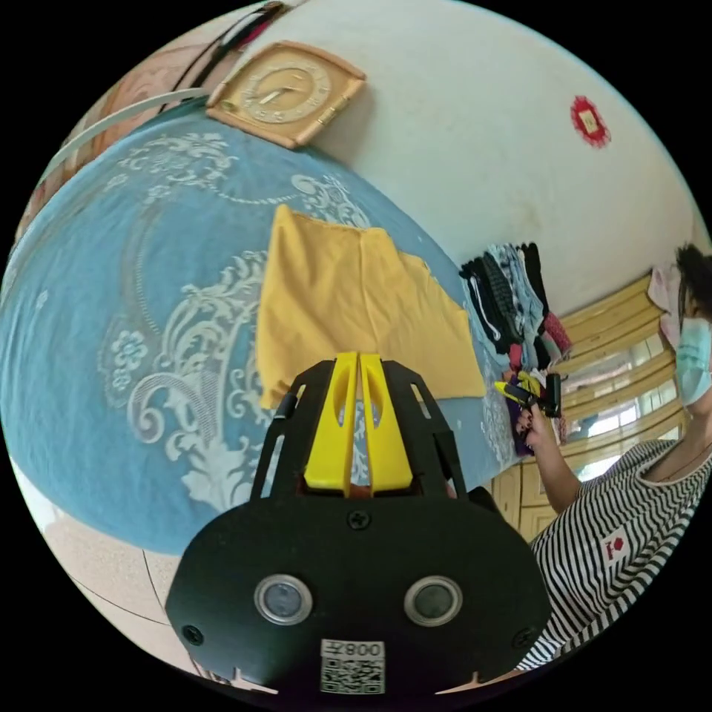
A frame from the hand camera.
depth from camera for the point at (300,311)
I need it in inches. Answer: 13.1 in
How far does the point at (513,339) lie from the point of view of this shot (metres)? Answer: 1.089 m
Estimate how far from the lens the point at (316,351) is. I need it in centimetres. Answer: 32.9 cm
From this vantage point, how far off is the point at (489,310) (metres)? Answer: 1.029 m
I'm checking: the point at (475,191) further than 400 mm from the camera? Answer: Yes
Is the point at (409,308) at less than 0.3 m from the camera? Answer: No
